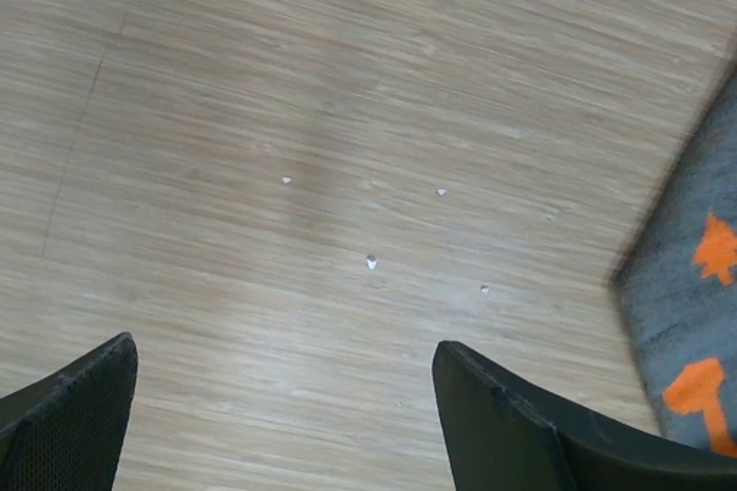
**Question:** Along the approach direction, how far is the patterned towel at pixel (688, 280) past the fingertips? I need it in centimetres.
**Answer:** 11.4

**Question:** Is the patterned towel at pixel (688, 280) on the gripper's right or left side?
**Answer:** right

